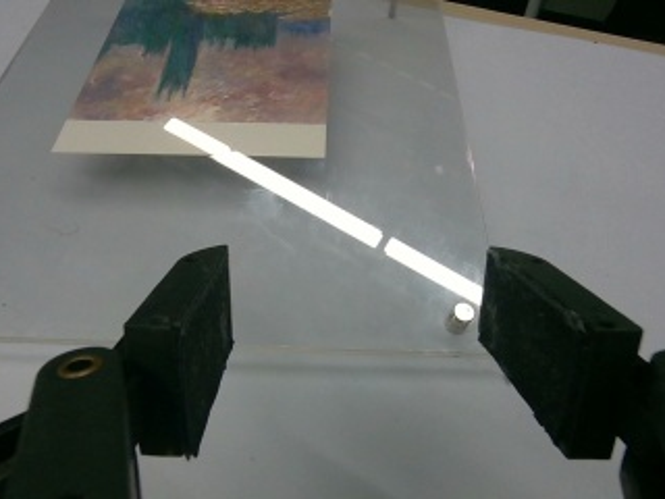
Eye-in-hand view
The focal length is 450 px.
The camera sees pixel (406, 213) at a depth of 224 millimeters.
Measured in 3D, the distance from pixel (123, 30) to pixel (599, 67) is 322 millimeters.
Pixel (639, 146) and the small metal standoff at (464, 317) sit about 177 millimeters from each other.
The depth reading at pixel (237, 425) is 150 millimeters.
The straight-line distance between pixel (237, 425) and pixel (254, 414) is 6 millimeters.
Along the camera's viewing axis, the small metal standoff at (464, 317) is 177 millimeters out.
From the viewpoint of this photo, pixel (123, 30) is 263 millimeters away.
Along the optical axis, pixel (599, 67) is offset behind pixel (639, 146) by 61 millimeters.
